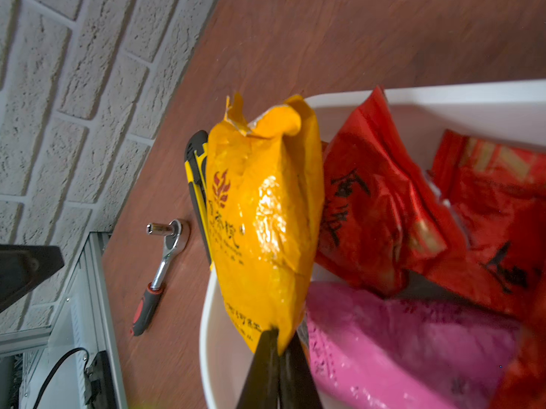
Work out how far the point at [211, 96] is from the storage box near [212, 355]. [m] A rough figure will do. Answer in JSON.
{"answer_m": 0.24}
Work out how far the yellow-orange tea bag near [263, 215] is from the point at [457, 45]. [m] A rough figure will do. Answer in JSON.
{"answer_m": 0.14}
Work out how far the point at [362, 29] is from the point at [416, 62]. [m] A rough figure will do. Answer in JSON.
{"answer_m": 0.05}
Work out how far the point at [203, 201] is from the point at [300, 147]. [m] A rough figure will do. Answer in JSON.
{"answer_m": 0.19}
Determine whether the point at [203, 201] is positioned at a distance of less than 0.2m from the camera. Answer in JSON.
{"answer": false}
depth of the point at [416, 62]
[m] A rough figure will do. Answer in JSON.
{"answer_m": 0.14}
